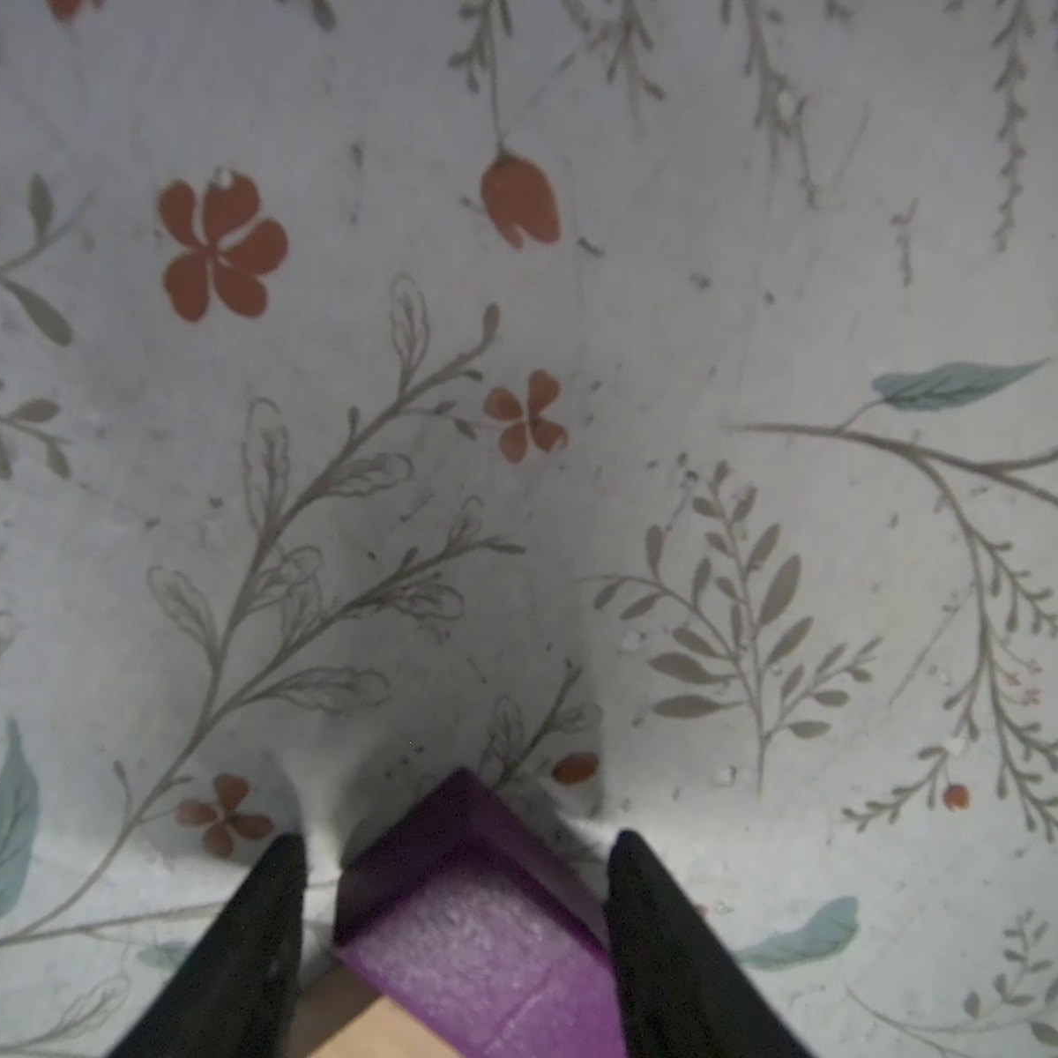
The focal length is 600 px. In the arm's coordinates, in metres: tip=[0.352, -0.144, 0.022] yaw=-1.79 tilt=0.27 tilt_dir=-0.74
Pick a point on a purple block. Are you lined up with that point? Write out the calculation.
Purple block: at (477, 924)
Spot straight below the gripper: (452, 862)
Gap right in the picture ≈ 0.002 m
Gap up in the picture ≈ -0.002 m
Picture right, in the arm's axes = (cos(yaw), sin(yaw)) = (cos(-1.79), sin(-1.79)) = (-0.217, -0.976)
Picture up, in the arm's axes = (-sin(yaw), cos(yaw)) = (0.976, -0.217)
Move = gap right × picture right + gap up × picture up = 0.002 × (-0.217, -0.976) + (-0.002) × (0.976, -0.217) = (-0.002, -0.002) m
New position = tip + move = (0.352, -0.144) + (-0.002, -0.002) = (0.350, -0.146) m
Distance to move = √((-0.002)² + (-0.002)²) = 0.003 m
Lined up (within 0.02 m)? 0.003 < 0.02, so yes
